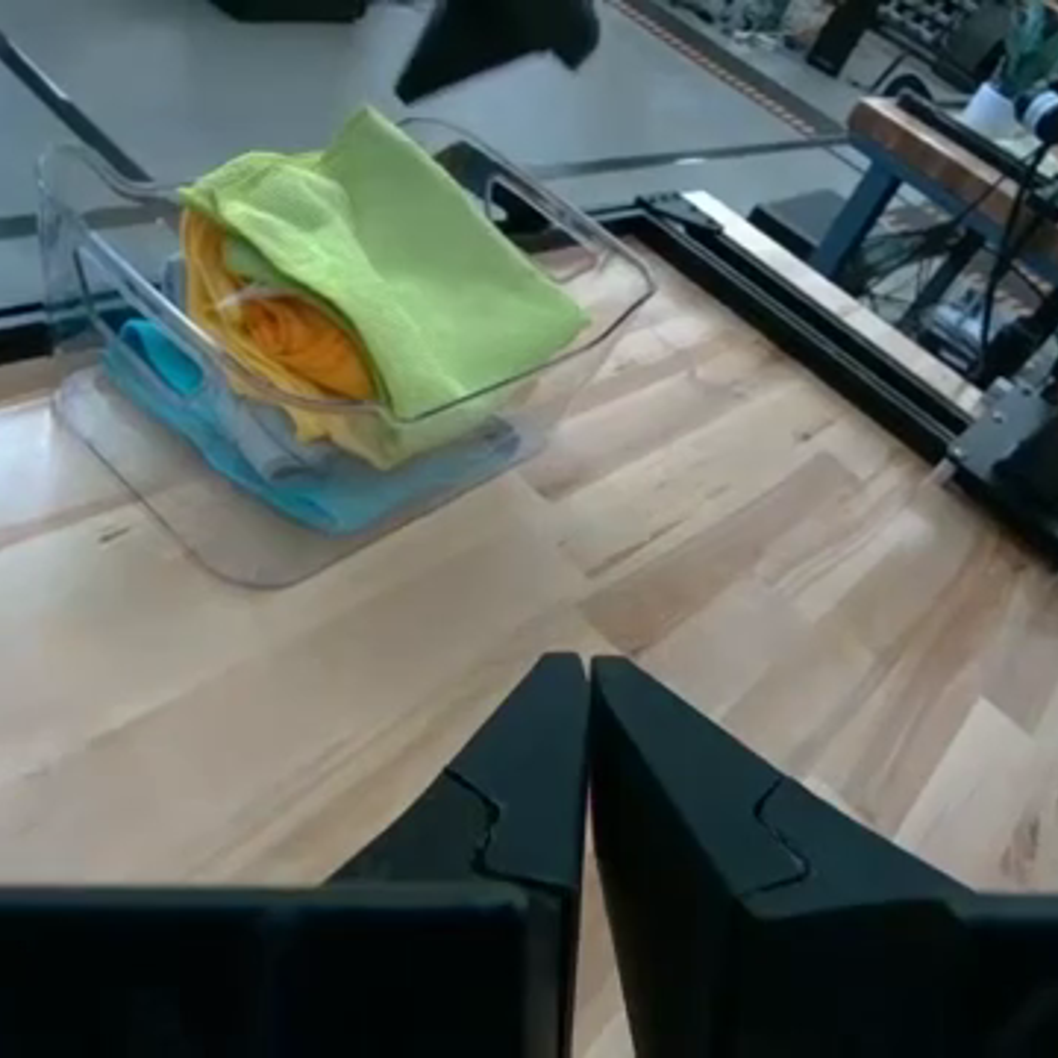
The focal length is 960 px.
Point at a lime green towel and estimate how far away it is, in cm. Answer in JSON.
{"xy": [354, 216], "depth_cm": 44.1}
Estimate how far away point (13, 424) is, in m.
0.392
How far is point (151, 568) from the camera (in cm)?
36.9
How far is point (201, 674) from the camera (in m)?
0.345
